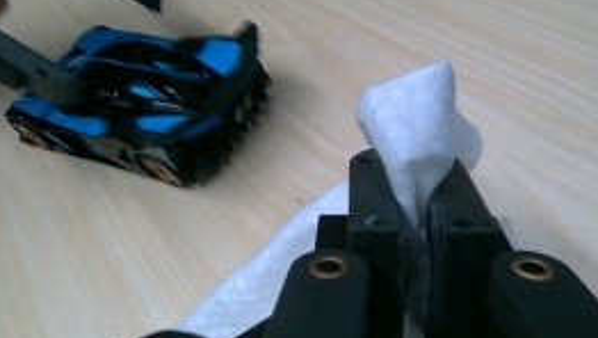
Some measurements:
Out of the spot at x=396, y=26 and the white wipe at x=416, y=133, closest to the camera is the white wipe at x=416, y=133.
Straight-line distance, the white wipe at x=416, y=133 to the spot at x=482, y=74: 0.122 m.
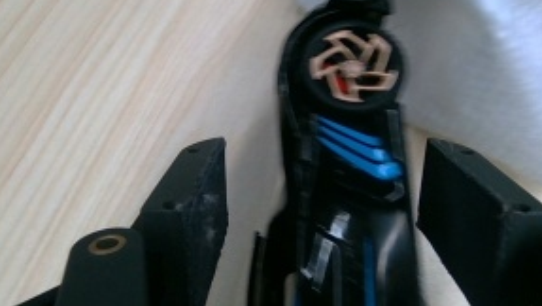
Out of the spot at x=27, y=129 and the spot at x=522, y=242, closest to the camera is the spot at x=522, y=242.
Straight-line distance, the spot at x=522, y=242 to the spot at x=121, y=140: 0.134 m.
